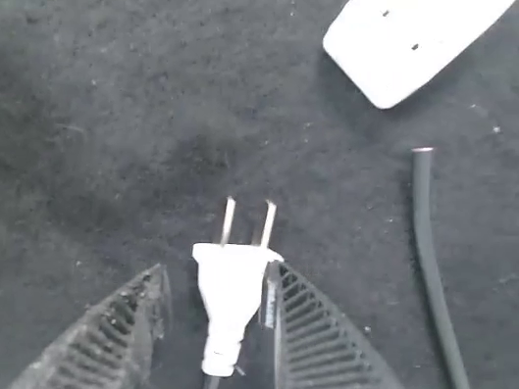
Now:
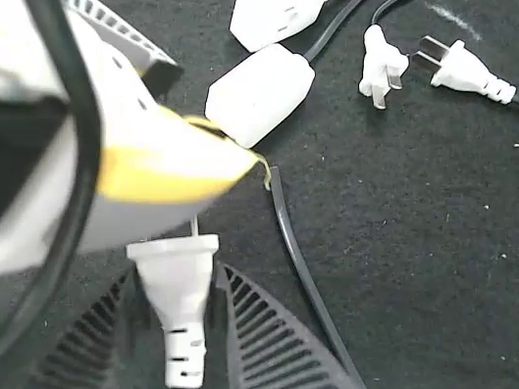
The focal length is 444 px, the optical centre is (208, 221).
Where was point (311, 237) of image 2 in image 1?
[456, 257]
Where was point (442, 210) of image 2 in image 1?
out of view
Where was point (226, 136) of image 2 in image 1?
[350, 84]
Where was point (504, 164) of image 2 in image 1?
out of view
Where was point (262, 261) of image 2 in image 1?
[380, 286]
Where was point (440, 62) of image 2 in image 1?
out of view
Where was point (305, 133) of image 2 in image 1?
[476, 84]
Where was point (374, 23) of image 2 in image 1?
out of view
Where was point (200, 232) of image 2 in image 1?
[296, 238]
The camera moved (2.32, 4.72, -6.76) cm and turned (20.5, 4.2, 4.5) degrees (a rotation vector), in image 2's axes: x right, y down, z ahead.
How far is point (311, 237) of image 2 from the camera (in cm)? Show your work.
Same point in image 1: (456, 257)
Lens distortion: small
Corrected for the turn = (456, 257) rotated by (-20.5, -4.2, -4.5) degrees = (443, 404)
Shift in y = 404 − 237 = 167 px
Pixels from centre = 404 − 221 = 183 px
Depth = (focal length × move down − pixels from centre × move ahead) / shift = (444 × 4.72 − 183 × (-6.76)) / 167 = (2095.68 − (-1237.08)) / 167 = 3332.76 / 167 = 20.0 cm
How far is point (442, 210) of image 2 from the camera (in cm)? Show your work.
Same point in image 1: out of view, so can't triangulate
Estimated depth ≈ 20.9 cm
